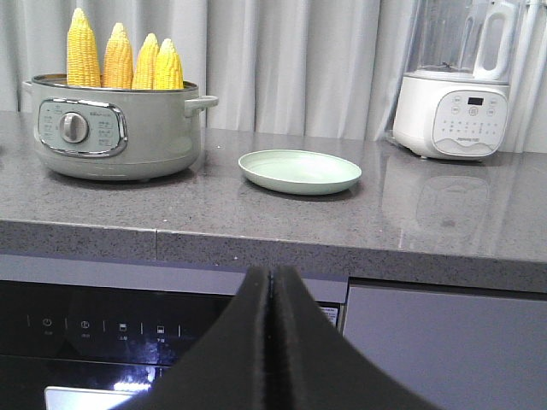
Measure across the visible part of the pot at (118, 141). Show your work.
Actual size ≈ 12.5 cm
Edge pixels: (116, 180), (121, 89)
Size in pixels = √((121 - 116)² + (180 - 89)²) = 91 px
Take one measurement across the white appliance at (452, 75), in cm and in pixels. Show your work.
Actual size ≈ 21.5 cm
Edge pixels: (407, 70), (507, 83)
Size in pixels = √((507 - 407)² + (83 - 70)²) = 101 px
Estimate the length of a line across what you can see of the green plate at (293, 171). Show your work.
Actual size ≈ 19.1 cm
Edge pixels: (241, 168), (360, 176)
Size in pixels = √((360 - 241)² + (176 - 168)²) = 119 px
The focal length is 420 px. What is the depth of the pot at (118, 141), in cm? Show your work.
Depth = focal length · actual size / size in pixels = 420 · 12.5 / 91 = 57.7 cm
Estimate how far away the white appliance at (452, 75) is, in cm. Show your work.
Depth = focal length · actual size / size in pixels = 420 · 21.5 / 101 = 89.4 cm
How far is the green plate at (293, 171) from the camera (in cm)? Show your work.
Depth = focal length · actual size / size in pixels = 420 · 19.1 / 119 = 67.4 cm
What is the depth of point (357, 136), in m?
1.097
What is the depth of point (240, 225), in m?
0.513
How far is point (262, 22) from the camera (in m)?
1.020
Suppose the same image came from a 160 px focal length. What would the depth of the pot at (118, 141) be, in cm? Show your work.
Depth = focal length · actual size / size in pixels = 160 · 12.5 / 91 = 22.0 cm
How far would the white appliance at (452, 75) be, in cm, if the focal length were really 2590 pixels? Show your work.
Depth = focal length · actual size / size in pixels = 2590 · 21.5 / 101 = 551.3 cm
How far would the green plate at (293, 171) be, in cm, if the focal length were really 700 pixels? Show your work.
Depth = focal length · actual size / size in pixels = 700 · 19.1 / 119 = 112.4 cm
